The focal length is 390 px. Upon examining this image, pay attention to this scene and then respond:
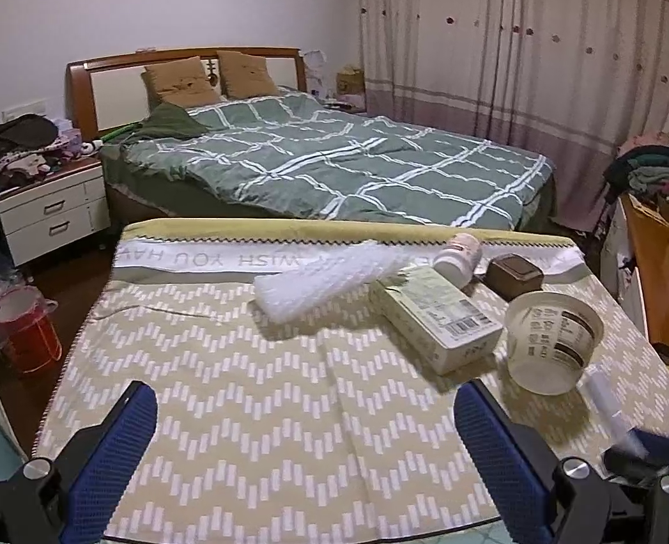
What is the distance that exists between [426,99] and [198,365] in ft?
11.073

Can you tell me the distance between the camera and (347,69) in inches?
135.23

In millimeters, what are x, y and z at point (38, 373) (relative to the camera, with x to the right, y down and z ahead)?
(-1065, 364, 1094)

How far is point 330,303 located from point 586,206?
303.1 cm

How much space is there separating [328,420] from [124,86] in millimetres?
2351

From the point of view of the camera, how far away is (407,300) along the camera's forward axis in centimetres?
35.3

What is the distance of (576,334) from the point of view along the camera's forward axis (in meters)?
0.261

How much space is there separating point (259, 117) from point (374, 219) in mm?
1573

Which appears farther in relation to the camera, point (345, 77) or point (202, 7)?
point (345, 77)

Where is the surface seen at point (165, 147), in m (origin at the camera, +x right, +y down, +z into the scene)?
(-0.738, -0.557, 1.569)

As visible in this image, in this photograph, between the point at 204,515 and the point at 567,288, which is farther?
the point at 567,288

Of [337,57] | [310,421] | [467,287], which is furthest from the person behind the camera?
[337,57]

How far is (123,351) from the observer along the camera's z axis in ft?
0.980

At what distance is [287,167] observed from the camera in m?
1.328

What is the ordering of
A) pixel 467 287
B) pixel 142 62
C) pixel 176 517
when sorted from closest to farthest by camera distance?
pixel 176 517 → pixel 467 287 → pixel 142 62

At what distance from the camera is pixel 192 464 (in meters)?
0.223

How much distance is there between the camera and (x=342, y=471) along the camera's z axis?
0.232m

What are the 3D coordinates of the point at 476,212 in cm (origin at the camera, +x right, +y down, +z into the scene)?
(42.8, -17.9, 112.2)

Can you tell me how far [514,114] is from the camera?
274.7 cm

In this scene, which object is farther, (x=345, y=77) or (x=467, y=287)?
(x=345, y=77)

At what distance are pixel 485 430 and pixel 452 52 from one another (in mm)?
3467

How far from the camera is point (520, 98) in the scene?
2666mm

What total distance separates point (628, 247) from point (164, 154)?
2.055 m
